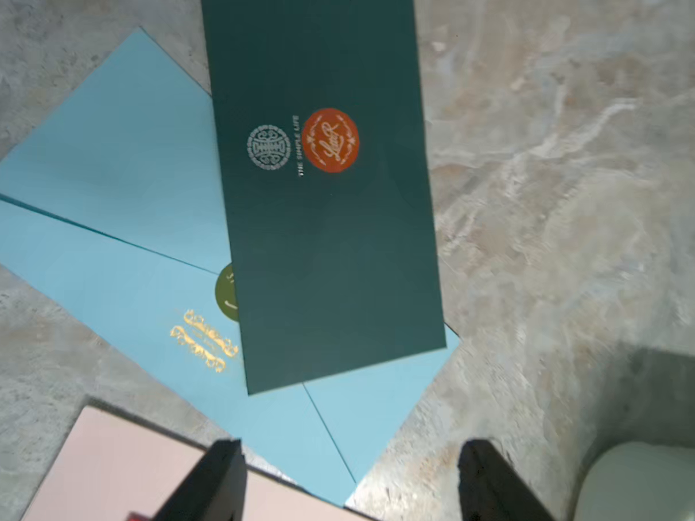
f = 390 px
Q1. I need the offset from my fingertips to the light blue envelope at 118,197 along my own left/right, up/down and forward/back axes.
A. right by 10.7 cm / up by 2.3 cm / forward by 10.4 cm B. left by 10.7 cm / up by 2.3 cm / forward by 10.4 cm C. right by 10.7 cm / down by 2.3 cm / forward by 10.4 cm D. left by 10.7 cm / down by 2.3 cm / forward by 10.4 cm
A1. B.

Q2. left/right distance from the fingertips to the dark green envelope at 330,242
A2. Left by 1.0 cm

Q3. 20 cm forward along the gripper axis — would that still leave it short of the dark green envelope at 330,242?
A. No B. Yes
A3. A.

